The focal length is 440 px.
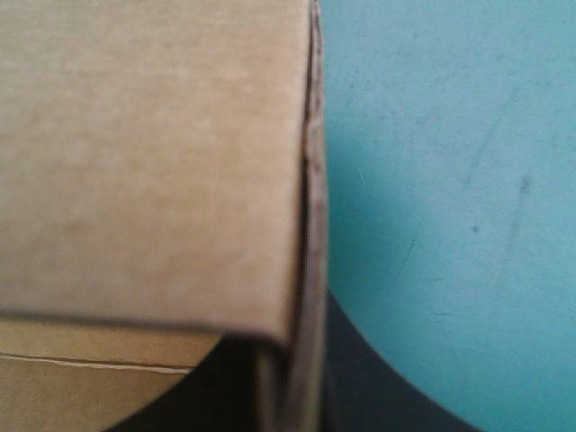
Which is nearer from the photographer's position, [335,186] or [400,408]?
[400,408]

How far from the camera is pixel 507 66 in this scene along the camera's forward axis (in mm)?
264

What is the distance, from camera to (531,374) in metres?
0.265

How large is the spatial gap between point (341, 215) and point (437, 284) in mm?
72

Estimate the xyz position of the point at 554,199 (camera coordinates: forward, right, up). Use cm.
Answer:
(26.0, 15.5, -0.2)

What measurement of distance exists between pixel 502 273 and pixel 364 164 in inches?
4.08

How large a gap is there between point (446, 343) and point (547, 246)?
0.270ft

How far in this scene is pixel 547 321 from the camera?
26.2cm

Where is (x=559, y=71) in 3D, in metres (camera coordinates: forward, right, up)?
(0.258, 0.157, 0.071)

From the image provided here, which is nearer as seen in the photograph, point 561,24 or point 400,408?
point 400,408

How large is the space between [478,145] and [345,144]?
0.258 feet

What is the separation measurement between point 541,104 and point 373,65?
0.099m

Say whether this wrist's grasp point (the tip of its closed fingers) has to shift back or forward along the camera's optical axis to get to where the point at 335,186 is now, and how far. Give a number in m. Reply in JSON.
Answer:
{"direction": "forward", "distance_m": 0.162}

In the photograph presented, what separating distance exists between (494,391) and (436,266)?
0.264 feet

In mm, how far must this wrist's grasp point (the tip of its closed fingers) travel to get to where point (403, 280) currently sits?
172

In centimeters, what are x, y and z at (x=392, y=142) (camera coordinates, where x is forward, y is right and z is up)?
(27.7, 6.6, 3.3)

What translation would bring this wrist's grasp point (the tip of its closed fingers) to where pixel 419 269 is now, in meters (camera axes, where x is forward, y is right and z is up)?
(0.153, 0.081, -0.014)

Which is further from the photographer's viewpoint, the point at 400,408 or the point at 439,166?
the point at 439,166

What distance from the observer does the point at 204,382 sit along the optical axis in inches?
2.85

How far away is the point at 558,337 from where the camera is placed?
0.261 metres

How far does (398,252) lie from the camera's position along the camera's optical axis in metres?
0.277

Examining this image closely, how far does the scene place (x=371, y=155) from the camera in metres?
0.279

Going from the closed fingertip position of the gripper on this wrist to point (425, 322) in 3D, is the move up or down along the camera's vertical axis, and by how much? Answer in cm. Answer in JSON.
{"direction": "down", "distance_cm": 4.6}

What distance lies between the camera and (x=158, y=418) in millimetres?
61

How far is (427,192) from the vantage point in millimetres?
273
